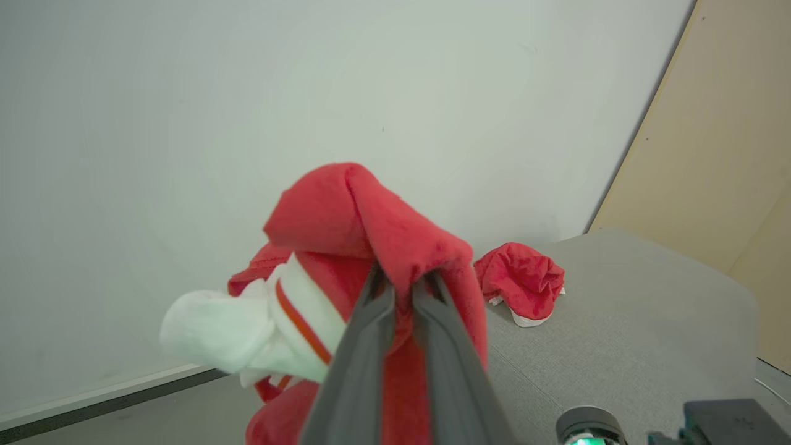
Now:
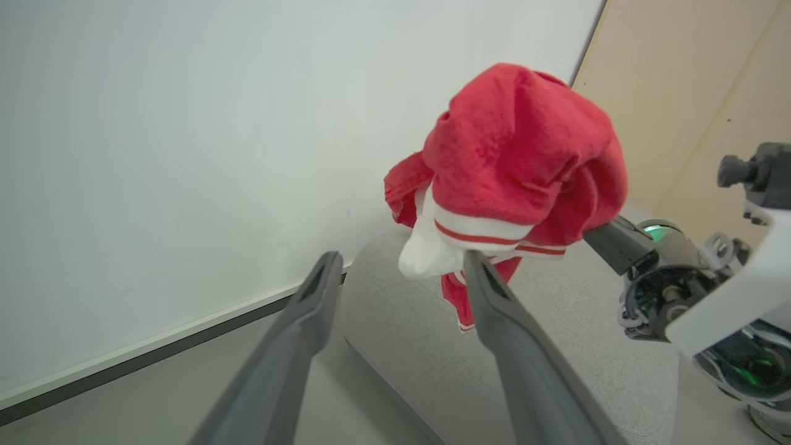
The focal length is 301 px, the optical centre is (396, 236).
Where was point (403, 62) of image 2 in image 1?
[475, 114]
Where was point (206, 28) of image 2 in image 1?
[317, 95]
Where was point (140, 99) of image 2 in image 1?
[263, 150]
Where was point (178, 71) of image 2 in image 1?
[293, 128]
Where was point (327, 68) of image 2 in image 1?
[409, 122]
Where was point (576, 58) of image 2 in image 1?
[651, 101]
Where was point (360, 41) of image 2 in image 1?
[439, 99]
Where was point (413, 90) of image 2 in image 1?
[482, 138]
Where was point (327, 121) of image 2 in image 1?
[404, 167]
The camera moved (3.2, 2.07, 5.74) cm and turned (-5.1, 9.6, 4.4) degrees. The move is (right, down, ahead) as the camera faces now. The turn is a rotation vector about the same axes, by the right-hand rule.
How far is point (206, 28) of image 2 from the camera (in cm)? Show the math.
Same point in image 1: (317, 95)
Lens distortion: too large to triangulate
Estimated depth ≈ 42.9 cm
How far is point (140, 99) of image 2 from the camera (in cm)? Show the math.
Same point in image 1: (263, 150)
Lens distortion: too large to triangulate
Estimated depth ≈ 41.2 cm
